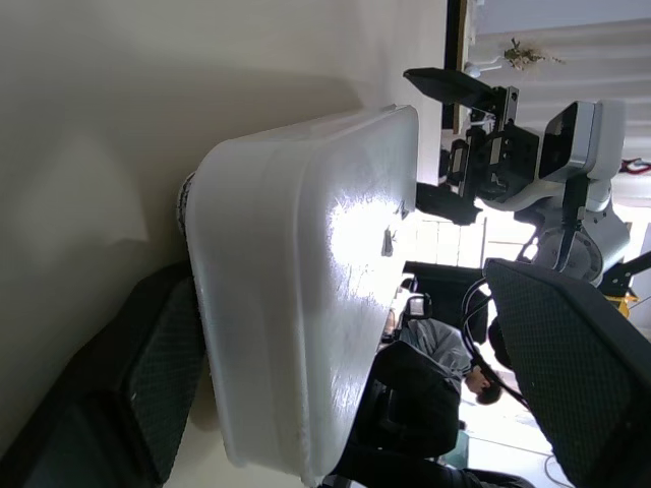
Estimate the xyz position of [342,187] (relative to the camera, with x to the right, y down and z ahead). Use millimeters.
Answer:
(3, -12, 80)

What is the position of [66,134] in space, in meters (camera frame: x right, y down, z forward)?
(-0.044, -0.019, 0.068)

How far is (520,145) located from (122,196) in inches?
10.32

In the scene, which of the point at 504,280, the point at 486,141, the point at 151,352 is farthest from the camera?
the point at 486,141

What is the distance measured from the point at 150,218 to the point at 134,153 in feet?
0.04

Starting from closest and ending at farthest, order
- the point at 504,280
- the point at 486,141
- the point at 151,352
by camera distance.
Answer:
the point at 151,352 < the point at 504,280 < the point at 486,141

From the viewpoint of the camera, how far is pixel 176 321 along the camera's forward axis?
0.07 m

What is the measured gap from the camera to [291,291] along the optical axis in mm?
70

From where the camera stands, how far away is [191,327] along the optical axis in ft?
0.25

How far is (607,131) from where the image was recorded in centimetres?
21.8

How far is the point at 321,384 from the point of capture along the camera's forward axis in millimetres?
79

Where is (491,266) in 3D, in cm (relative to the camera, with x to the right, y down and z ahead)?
(4.2, 0.5, 10.1)

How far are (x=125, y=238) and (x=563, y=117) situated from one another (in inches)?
9.75

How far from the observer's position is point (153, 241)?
0.284 feet

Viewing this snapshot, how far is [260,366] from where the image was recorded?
0.253 ft

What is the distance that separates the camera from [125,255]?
0.267ft

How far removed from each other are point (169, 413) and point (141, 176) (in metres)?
0.05

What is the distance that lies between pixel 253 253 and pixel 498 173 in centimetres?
24.8

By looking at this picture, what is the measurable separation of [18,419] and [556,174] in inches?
10.69

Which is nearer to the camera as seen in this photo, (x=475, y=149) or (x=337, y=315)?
(x=337, y=315)

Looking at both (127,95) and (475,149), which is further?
(475,149)

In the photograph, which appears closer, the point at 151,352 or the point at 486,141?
the point at 151,352

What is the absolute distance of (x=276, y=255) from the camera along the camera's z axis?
6.8cm
